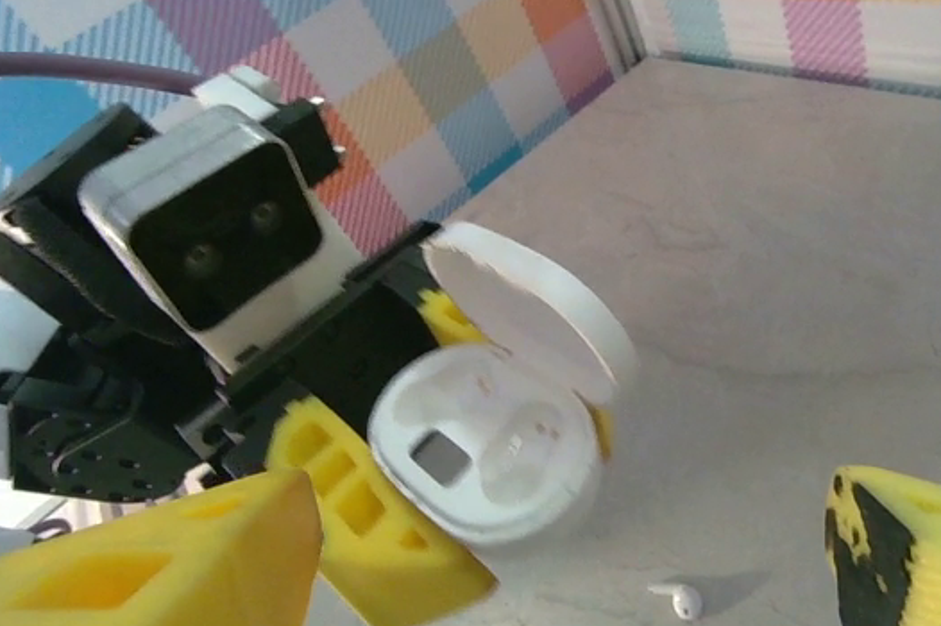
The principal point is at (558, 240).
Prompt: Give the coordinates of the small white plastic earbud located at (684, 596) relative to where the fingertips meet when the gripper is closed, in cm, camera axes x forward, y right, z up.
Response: (29.2, 6.8, -16.1)

